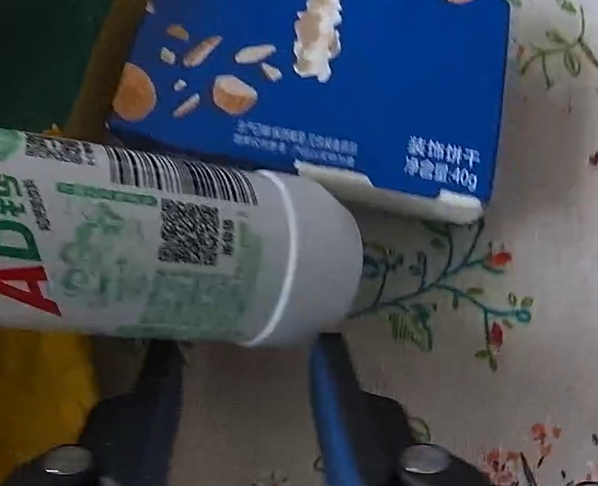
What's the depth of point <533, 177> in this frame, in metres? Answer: Close to 0.158 m.
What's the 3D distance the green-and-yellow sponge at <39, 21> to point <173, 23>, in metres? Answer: About 0.037 m.
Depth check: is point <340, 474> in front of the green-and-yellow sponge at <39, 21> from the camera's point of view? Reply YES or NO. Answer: YES.
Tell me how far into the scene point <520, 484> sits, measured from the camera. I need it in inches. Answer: 5.4 in or so.
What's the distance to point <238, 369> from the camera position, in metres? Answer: I'd say 0.146 m.
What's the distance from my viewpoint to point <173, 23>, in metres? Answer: Estimated at 0.127 m.
